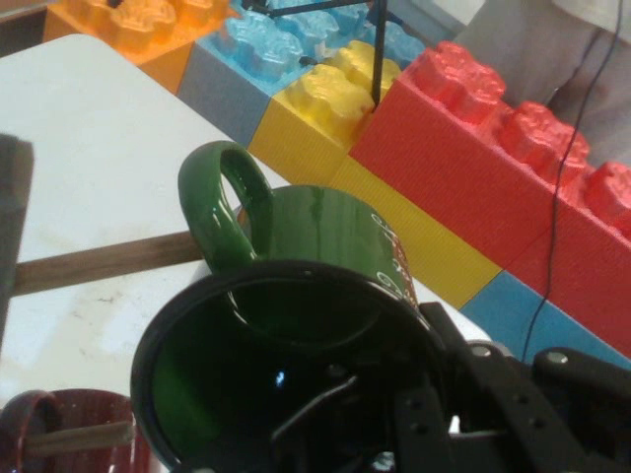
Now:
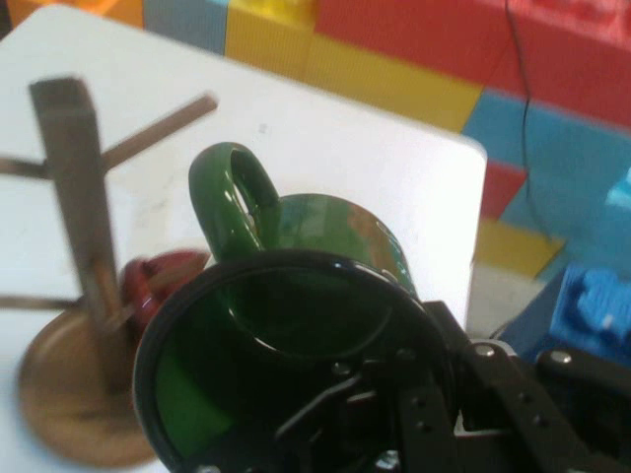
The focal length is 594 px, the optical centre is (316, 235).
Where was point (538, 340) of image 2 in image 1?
out of view
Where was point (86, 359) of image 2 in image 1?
out of view
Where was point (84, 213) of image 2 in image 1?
out of view
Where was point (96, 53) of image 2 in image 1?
[113, 99]
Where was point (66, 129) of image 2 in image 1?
out of view
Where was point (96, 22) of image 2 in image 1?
[127, 68]
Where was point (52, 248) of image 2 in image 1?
out of view
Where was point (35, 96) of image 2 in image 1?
out of view
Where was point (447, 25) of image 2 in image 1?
[486, 195]
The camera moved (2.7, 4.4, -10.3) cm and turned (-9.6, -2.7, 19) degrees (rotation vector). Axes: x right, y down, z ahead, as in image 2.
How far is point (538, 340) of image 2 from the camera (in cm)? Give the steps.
In image 1: out of view, so can't triangulate
Depth ≈ 95.2 cm
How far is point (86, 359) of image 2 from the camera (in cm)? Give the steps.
In image 1: out of view, so can't triangulate
Depth ≈ 47.9 cm
